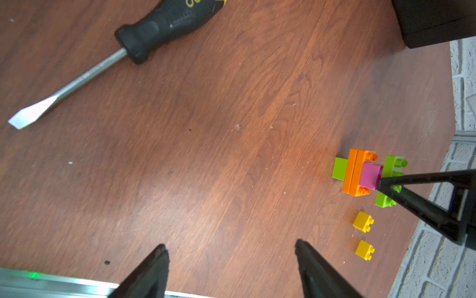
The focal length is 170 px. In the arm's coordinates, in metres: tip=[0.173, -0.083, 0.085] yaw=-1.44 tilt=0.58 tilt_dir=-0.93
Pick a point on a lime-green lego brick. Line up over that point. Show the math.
Lime-green lego brick: at (341, 162)
Spot straight below the gripper: (193, 192)
Error right in the picture ≈ 0.231 m
Error up in the picture ≈ 0.004 m
Picture right, in the arm's axes = (cos(yaw), sin(yaw)) = (cos(-1.44), sin(-1.44)) = (0.130, -0.991)
Picture up, in the arm's axes = (-sin(yaw), cos(yaw)) = (0.991, 0.130)
Move = error right × picture right + error up × picture up = 0.231 × (0.130, -0.991) + 0.004 × (0.991, 0.130) = (0.034, -0.228) m
Goal = tip + move = (0.173, -0.083) + (0.034, -0.228) = (0.207, -0.311) m
Distance to move = √(0.034² + (-0.228)²) = 0.231 m
Lined up to begin with (within 0.02 m)? 0.231 ≥ 0.02, so no
